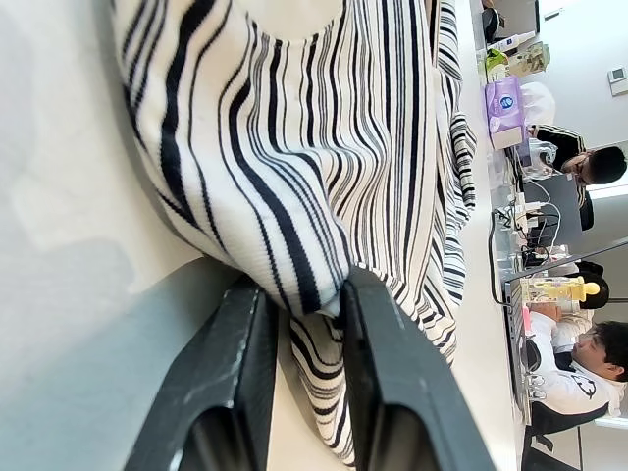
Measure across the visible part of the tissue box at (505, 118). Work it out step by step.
Actual size ≈ 14.7 cm
Edge pixels: (501, 79), (509, 146)
Size in pixels = √((509 - 501)² + (146 - 79)²) = 67 px
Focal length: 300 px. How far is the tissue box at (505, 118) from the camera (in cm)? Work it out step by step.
Distance = focal length · actual size / size in pixels = 300 · 14.7 / 67 = 65.8 cm
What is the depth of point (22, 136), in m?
0.062
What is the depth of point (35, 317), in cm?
6.1
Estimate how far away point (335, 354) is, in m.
0.088
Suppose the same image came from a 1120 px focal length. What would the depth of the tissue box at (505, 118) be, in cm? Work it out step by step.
Distance = focal length · actual size / size in pixels = 1120 · 14.7 / 67 = 245.7 cm
